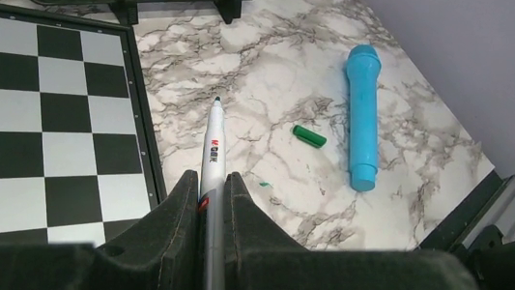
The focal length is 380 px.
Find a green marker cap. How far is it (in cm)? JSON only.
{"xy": [306, 135], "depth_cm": 43.7}
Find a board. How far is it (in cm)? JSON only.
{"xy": [38, 148], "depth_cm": 26.4}
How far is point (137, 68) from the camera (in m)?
0.346
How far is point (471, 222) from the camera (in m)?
0.529
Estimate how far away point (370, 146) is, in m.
0.449
